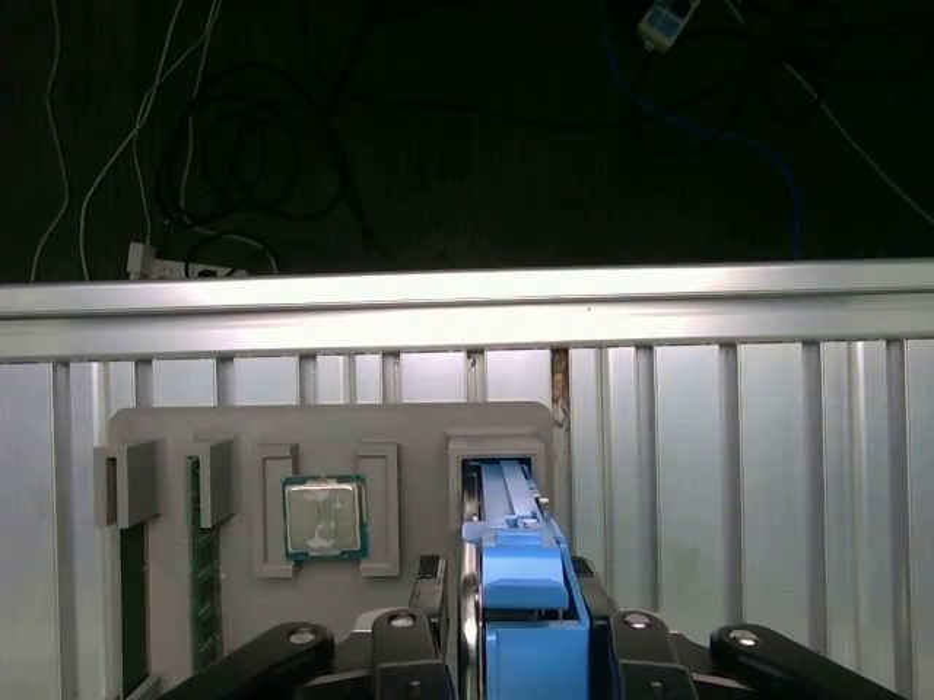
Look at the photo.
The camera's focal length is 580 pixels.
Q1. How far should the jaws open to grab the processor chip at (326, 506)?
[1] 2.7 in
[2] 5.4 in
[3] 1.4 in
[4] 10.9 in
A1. 3

